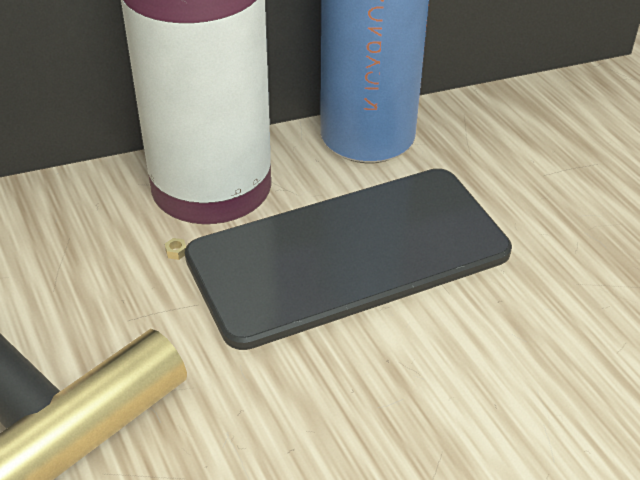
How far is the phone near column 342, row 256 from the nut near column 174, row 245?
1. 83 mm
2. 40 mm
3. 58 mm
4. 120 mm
1
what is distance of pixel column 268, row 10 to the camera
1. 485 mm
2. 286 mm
1
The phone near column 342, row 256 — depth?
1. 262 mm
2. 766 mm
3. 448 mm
3
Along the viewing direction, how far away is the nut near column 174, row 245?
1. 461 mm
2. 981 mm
1
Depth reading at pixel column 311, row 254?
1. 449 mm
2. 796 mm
1
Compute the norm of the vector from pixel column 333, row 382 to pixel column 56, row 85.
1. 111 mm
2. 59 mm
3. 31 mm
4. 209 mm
4
